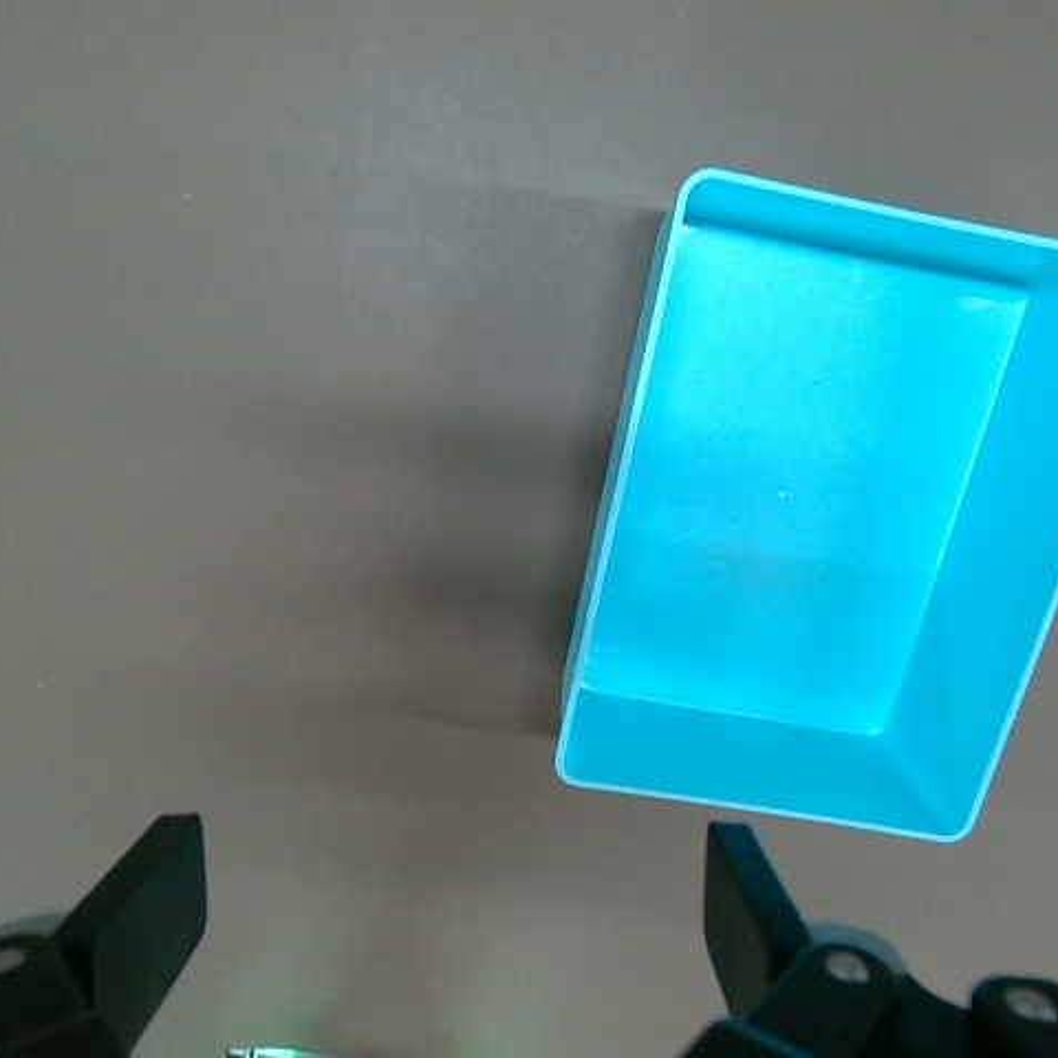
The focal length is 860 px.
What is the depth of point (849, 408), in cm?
50.5
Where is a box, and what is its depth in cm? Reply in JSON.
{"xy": [799, 488], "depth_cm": 51.8}
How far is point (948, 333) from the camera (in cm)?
49.4
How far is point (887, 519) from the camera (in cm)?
52.3
